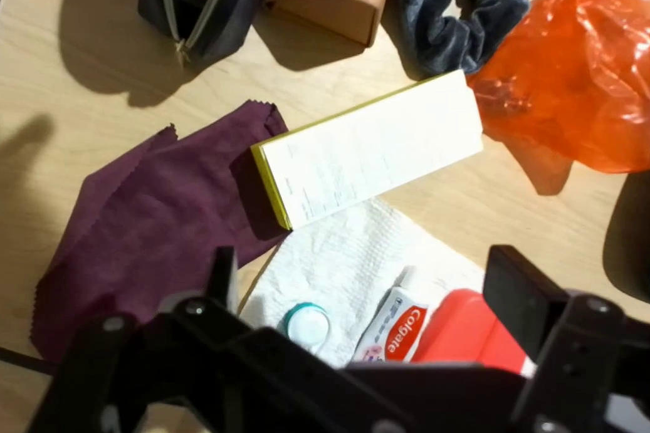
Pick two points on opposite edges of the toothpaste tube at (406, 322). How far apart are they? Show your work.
Actual size ≈ 3.3 cm
Endpoints: (380, 308), (422, 331)
Apparent size = √((422 - 380)² + (331 - 308)²) = 48 px
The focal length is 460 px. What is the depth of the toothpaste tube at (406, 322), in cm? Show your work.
Distance = focal length × actual size / apparent size = 460 × 3.3 / 48 = 31.6 cm
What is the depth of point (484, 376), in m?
0.095
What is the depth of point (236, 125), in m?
0.277
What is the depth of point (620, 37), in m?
0.273
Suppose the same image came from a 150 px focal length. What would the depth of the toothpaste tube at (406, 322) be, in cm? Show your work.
Distance = focal length × actual size / apparent size = 150 × 3.3 / 48 = 10.3 cm
